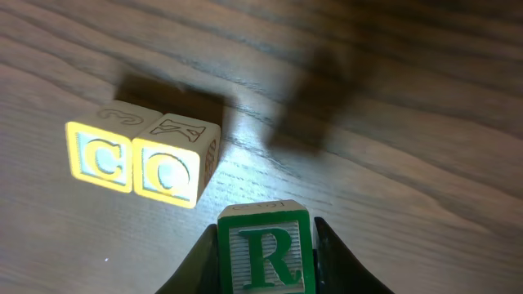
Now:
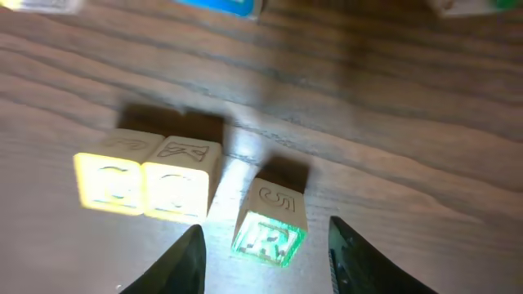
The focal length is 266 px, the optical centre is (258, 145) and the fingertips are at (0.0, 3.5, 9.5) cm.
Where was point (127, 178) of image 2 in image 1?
[117, 153]
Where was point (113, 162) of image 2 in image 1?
[103, 134]
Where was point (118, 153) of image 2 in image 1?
[110, 126]
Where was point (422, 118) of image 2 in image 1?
[432, 112]
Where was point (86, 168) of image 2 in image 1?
[75, 138]
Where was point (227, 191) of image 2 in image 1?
[222, 176]
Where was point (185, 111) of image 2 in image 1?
[186, 89]
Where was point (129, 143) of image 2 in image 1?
[123, 117]
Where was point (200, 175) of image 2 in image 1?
[191, 156]
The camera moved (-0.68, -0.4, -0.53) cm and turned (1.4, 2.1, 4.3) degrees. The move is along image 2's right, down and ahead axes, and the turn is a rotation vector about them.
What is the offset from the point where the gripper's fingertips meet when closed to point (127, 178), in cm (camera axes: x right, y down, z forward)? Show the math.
Match in image 1: (117, 153)
Lens distortion: small
With the camera's turn undone = (117, 153) rotated by (-1.4, -2.1, -4.3) degrees = (105, 171)
Shift in x = 105 - 127 = -22 px
Pixels from centre = 105 - 258 = -153 px
Depth = (focal length × move right - pixels from centre × move ahead) / shift = (266 × (-0.68) - (-153) × (-0.53)) / (-22) = (-180.88 - 81.09) / (-22) = -261.97 / (-22) = 11.9 cm
Right of the camera = (x - centre x) × depth / focal length = (127 - 258) × 11.9 / 266 = -5.9 cm
Down from the camera = (y - centre y) × depth / focal length = (178 - 145) × 11.9 / 266 = 1.5 cm
From the fingertips = (right, down, depth) - fingertips = (-5.9, 1.5, 11.9) - (0.0, 3.5, 9.5) = (-5.9, -2.0, 2.4) cm
Would the fingertips close on that exact spot? no
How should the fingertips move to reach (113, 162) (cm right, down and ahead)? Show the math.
Match in image 1: (103, 134)
Lens distortion: small
With the camera's turn undone = (103, 134) rotated by (-1.4, -2.1, -4.3) degrees = (90, 153)
Shift in x = 90 - 113 = -23 px
Pixels from centre = 90 - 258 = -168 px
Depth = (focal length × move right - pixels from centre × move ahead) / shift = (266 × (-0.68) - (-168) × (-0.53)) / (-23) = (-180.88 - 89.04) / (-23) = -269.92 / (-23) = 11.7 cm
Right of the camera = (x - centre x) × depth / focal length = (113 - 258) × 11.7 / 266 = -6.4 cm
Down from the camera = (y - centre y) × depth / focal length = (162 - 145) × 11.7 / 266 = 0.7 cm
From the fingertips = (right, down, depth) - fingertips = (-6.4, 0.7, 11.7) - (0.0, 3.5, 9.5) = (-6.4, -2.8, 2.2) cm
Would the fingertips close on that exact spot? no
